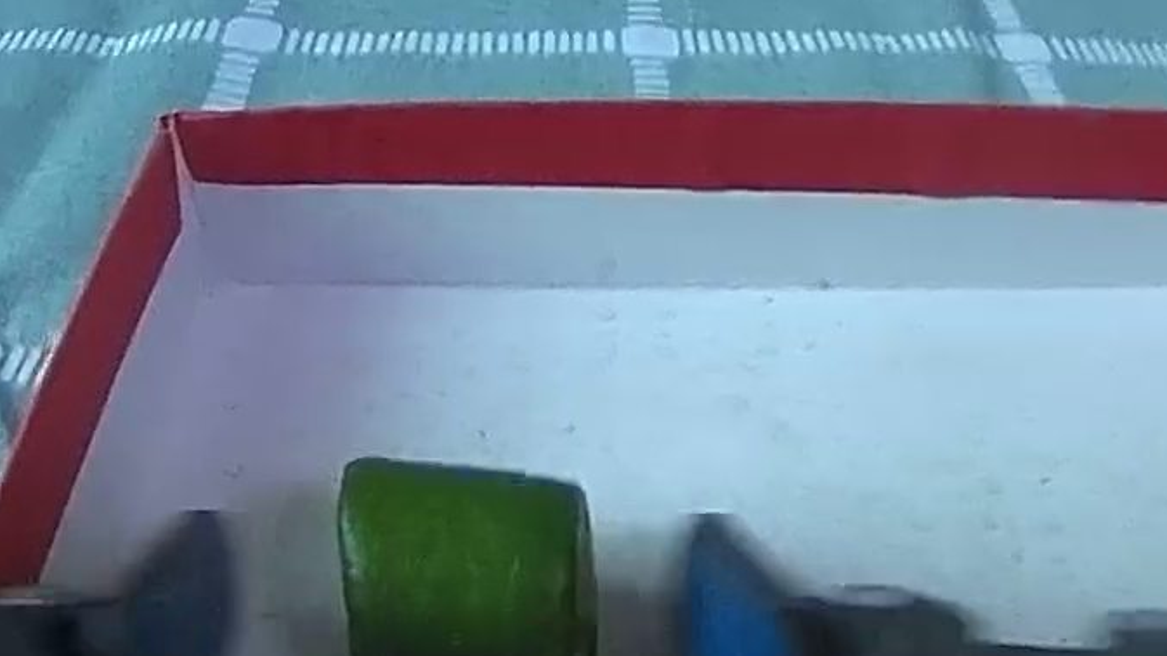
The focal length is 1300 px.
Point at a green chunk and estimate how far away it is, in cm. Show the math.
Location: (463, 570)
Edge pixels: (344, 593), (595, 593)
Size in pixels = 595 - 344 = 251 px
Real size ~ 3.0 cm
Distance from the camera = focal length * real size / size in pixels = 1300 * 3.0 / 251 = 15.5 cm
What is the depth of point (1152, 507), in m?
0.18
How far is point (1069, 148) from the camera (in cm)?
20.6
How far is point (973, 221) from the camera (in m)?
0.21
